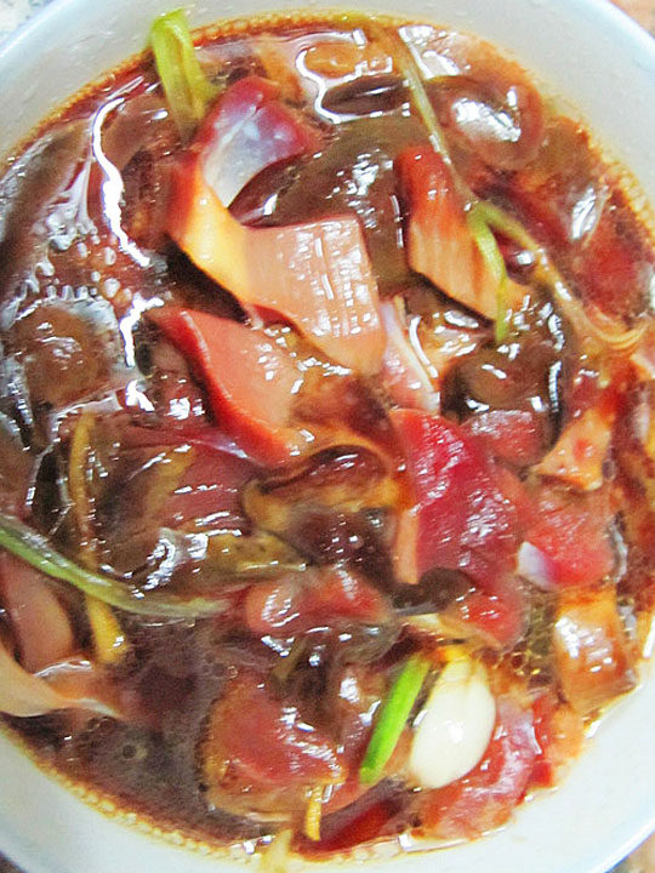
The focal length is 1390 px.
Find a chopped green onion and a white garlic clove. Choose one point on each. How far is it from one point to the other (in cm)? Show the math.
Chopped green onion: at (558, 283), depth ≈ 27.8 cm
White garlic clove: at (453, 725), depth ≈ 27.6 cm
Offset across the image ≈ 9.1 cm
Depth offset = 27.8 - 27.6 = 0.2 cm
Distance = √(offset across the image² + depth offset²) = √(9.1² + 0.2²) = 9.1 cm
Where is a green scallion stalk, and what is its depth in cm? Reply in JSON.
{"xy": [493, 264], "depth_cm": 26.7}
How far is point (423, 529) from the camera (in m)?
0.26
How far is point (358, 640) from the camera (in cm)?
27.2
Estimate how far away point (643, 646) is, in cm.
29.4
